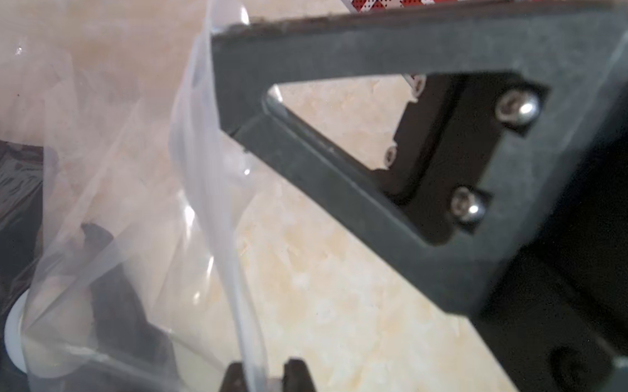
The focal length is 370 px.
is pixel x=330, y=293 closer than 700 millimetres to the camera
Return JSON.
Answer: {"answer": true}
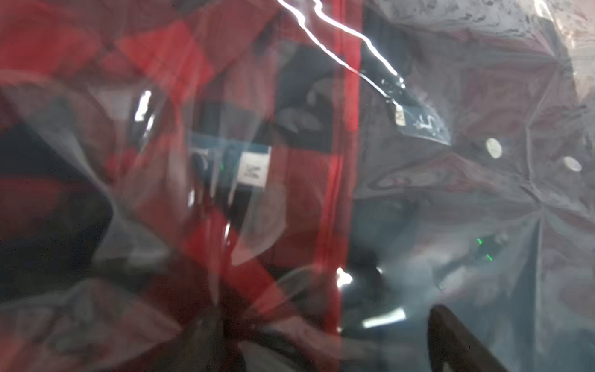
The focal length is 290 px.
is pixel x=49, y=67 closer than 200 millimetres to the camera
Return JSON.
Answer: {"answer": true}
